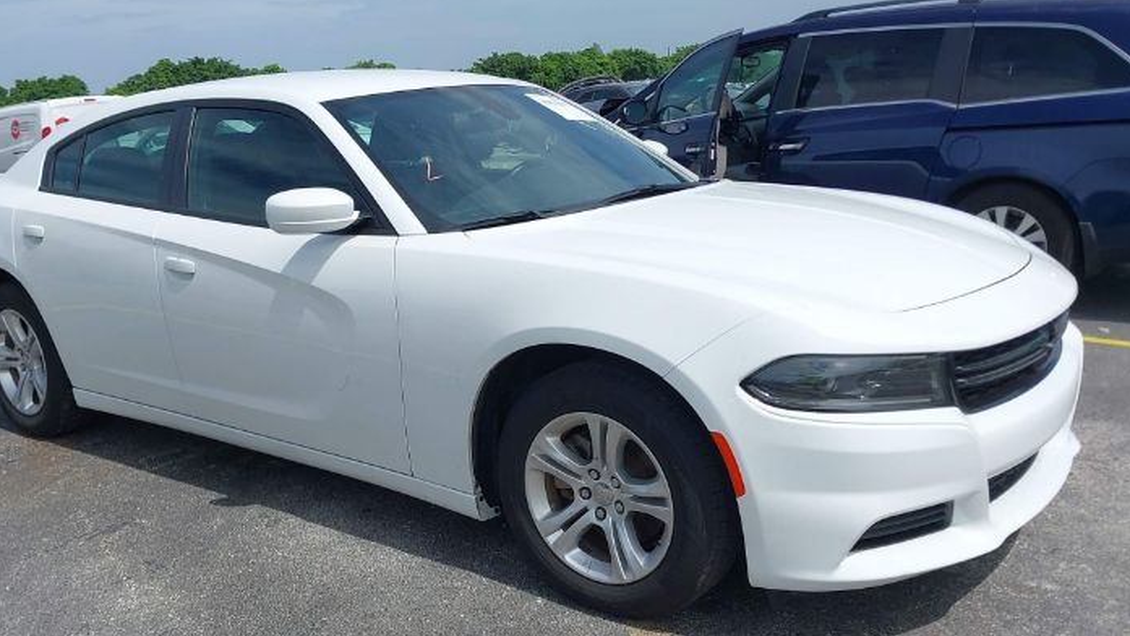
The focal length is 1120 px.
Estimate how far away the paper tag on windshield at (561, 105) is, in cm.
459.4
